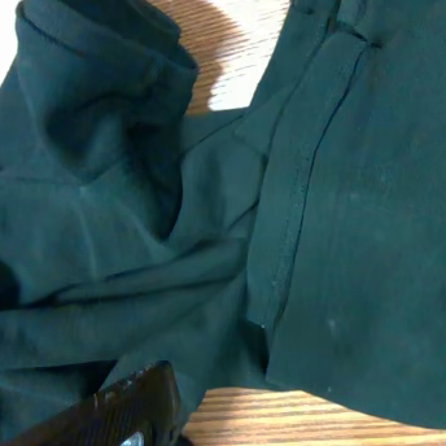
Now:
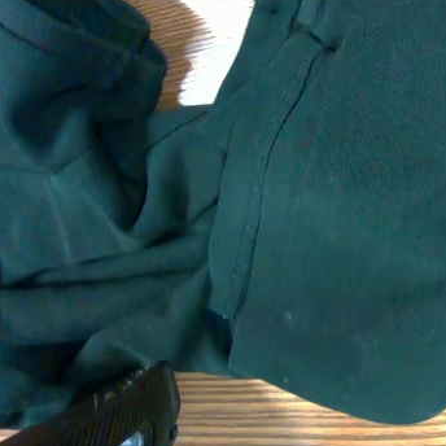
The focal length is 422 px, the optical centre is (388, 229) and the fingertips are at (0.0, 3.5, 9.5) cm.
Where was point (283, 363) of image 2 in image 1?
[326, 371]
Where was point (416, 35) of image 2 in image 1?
out of view
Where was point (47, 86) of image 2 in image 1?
[81, 92]
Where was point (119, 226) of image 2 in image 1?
[155, 235]
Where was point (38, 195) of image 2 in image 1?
[65, 207]
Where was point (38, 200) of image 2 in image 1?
[65, 213]
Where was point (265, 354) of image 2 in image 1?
[306, 363]
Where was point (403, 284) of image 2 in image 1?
out of view
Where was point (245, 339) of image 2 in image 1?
[285, 348]
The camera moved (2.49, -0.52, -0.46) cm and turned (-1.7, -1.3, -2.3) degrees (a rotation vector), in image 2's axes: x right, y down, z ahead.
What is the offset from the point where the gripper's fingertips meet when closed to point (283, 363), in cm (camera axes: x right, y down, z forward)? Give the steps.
In image 1: (326, 371)
Lens distortion: small
With the camera's turn undone = (326, 371) rotated by (1.7, 1.3, 2.3) degrees = (331, 354)
Parallax in x = 331 - 283 = 48 px
Pixels from centre = 331 - 388 = -57 px
Depth = (focal length * move right - pixels from centre * move ahead) / parallax = (422 * 2.49 - (-57) * (-0.46)) / 48 = (1050.78 - 26.22) / 48 = 1024.56 / 48 = 21.3 cm
Right of the camera = (x - centre x) * depth / focal length = (283 - 388) * 21.3 / 422 = -5.3 cm
Down from the camera = (y - centre y) * depth / focal length = (363 - 229) * 21.3 / 422 = 6.8 cm
Offset = (right, down, depth) - fingertips = (-5.3, 6.8, 21.3) - (0.0, 3.5, 9.5) = (-5.3, 3.3, 11.8) cm
Is that point where the fingertips would close? no
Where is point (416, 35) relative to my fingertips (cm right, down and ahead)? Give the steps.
In image 1: out of view, so can't triangulate
Depth ≈ 14.3 cm
Right of the camera = (x - centre x) * depth / focal length = (416 - 388) * 14.3 / 422 = 0.9 cm
Down from the camera = (y - centre y) * depth / focal length = (35 - 229) * 14.3 / 422 = -6.6 cm
Offset = (right, down, depth) - fingertips = (0.9, -6.6, 14.3) - (0.0, 3.5, 9.5) = (0.9, -10.1, 4.8) cm
Is that point where the fingertips would close? no
